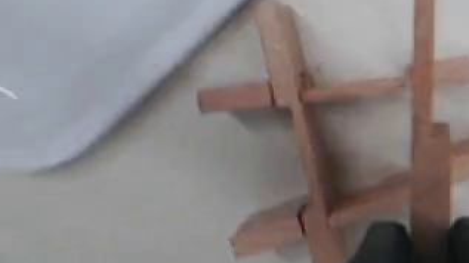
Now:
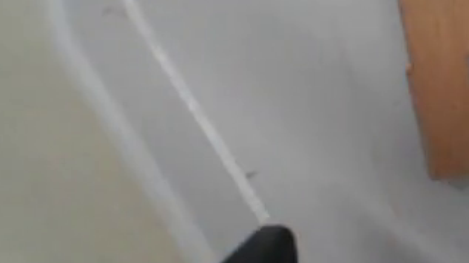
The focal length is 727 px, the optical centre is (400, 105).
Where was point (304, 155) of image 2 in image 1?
out of view
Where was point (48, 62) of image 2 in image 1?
out of view
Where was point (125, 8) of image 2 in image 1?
out of view
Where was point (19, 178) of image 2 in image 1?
out of view
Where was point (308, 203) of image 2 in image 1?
out of view
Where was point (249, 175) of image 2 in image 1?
out of view
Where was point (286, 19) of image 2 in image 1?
out of view
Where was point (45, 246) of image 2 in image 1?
out of view
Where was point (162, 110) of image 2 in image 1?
out of view
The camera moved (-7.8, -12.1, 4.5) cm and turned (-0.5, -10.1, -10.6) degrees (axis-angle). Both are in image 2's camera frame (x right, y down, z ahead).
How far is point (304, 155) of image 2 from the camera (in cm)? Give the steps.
In image 1: out of view, so can't triangulate
Depth: about 17.8 cm
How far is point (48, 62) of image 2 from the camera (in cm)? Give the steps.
In image 1: out of view, so can't triangulate
Depth: about 18.8 cm
